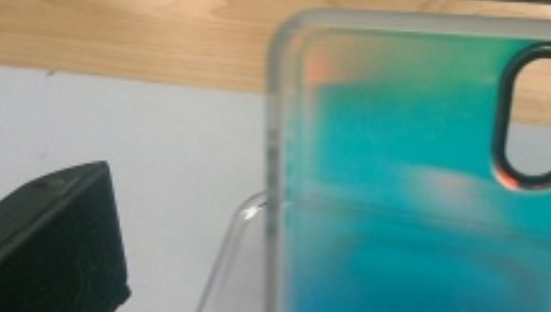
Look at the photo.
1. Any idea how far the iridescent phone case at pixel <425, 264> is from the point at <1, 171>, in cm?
22.6cm
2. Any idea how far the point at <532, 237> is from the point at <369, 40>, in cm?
5.6cm
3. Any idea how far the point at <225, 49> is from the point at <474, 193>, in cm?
23.0cm
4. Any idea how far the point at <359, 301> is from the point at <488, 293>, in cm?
3.0cm
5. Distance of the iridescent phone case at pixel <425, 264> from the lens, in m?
0.117m
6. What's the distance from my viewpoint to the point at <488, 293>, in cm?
11.4cm
